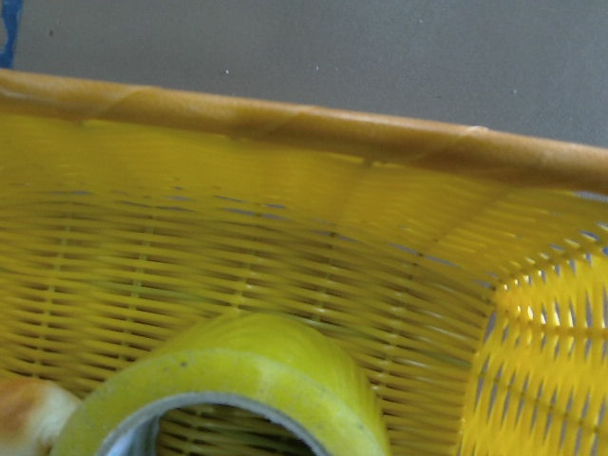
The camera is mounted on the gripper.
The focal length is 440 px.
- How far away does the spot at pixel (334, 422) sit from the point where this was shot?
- 11.8cm
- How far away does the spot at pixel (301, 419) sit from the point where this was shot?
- 11.8cm
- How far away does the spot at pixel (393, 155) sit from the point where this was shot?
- 11.6cm
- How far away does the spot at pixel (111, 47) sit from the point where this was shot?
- 19.4cm
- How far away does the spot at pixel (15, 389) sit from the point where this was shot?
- 15.7cm
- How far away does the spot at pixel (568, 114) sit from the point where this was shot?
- 17.5cm
